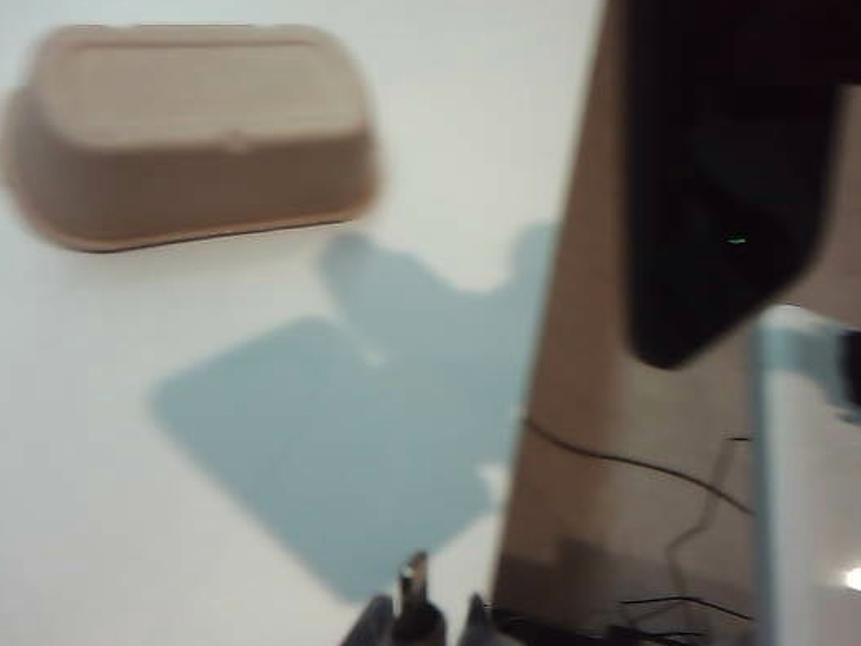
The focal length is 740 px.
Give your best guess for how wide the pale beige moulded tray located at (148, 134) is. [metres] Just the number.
0.106
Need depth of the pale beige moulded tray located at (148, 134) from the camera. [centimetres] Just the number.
34.8
